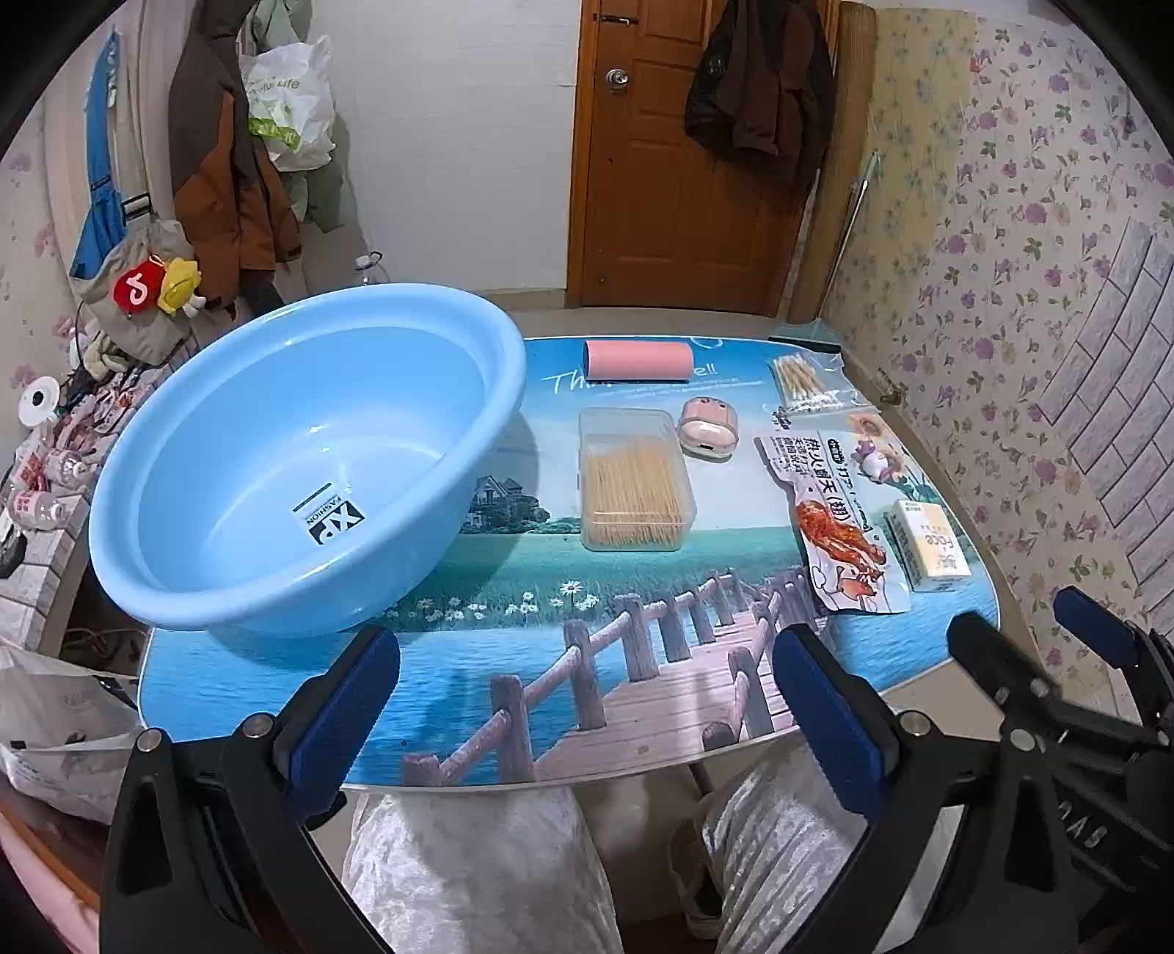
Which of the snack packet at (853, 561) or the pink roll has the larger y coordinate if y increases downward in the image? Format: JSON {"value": "the snack packet"}
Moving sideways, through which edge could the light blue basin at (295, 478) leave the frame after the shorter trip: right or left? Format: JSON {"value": "left"}
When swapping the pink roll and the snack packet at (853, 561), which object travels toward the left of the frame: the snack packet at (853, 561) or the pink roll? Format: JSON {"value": "the snack packet"}
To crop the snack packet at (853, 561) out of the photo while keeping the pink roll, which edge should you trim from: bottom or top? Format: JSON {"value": "bottom"}
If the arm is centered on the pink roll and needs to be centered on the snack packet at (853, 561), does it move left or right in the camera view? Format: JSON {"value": "right"}
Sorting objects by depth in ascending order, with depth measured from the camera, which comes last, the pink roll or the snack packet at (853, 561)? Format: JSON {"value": "the pink roll"}
